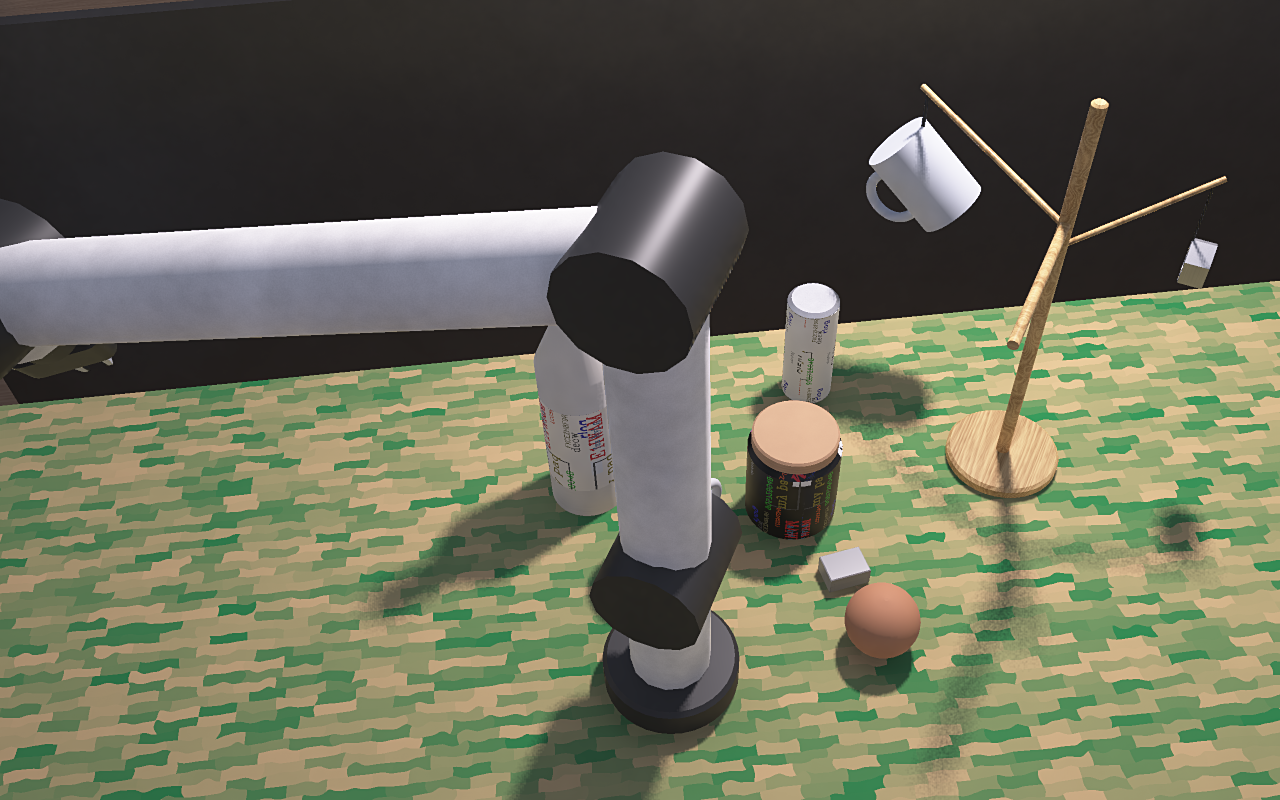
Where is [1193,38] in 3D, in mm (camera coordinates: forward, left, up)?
(1544, -717, 468)

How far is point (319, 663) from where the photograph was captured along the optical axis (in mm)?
1095

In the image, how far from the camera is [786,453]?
43.08 inches

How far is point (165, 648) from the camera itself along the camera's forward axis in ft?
3.65

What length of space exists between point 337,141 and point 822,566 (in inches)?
33.29

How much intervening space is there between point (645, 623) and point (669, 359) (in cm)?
30.1

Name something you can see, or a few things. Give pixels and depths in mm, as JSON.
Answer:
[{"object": "mug", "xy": [921, 177], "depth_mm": 1114}, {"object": "ball", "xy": [882, 620], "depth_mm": 1032}]

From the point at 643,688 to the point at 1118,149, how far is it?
109.9 cm

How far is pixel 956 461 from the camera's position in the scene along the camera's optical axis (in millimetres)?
1210

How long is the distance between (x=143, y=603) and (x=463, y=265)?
641 mm

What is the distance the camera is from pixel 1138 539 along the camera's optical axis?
115.3 centimetres

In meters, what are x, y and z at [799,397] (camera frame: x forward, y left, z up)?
(1.280, -0.171, 0.003)

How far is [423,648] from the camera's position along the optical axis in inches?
43.36

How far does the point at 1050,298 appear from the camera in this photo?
3.477ft

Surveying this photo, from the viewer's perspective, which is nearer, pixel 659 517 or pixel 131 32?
pixel 659 517

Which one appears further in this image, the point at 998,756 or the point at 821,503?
the point at 821,503

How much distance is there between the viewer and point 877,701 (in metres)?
1.05

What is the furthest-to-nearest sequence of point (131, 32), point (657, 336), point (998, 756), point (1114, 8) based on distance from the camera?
point (1114, 8) > point (131, 32) > point (998, 756) > point (657, 336)
